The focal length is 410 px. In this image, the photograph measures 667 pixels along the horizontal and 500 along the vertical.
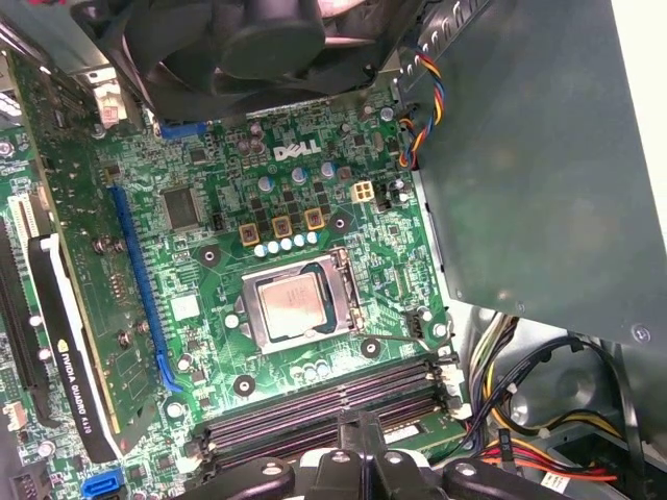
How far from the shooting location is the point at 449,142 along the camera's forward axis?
21.1 centimetres

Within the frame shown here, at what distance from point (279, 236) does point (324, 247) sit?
0.03 meters

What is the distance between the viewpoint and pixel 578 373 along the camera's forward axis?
27.8cm

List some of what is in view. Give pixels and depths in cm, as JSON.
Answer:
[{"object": "green motherboard", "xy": [207, 260], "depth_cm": 22.8}, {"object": "cpu", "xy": [297, 308], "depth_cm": 23.1}, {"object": "fan", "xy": [251, 41], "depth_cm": 12.3}, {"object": "graphics card", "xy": [63, 323], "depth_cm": 15.1}]

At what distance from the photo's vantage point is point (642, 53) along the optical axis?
10.8 cm

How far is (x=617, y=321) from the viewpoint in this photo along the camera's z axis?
5.21 inches

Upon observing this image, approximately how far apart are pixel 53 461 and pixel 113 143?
17.2 cm

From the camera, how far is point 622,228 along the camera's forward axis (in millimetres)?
122

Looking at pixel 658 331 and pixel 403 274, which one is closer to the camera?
pixel 658 331

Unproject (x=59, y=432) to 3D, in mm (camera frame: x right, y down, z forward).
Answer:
(-144, 93, 216)

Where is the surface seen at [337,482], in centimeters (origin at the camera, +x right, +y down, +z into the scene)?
(0.1, 5.0, 9.1)

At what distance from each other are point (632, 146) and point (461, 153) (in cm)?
9.5

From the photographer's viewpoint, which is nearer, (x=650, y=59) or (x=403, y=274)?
(x=650, y=59)

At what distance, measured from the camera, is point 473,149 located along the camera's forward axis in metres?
0.19

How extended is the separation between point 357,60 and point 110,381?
0.16 meters

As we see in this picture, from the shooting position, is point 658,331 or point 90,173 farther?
point 90,173

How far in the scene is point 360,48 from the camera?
162 mm

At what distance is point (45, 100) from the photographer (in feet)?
0.53
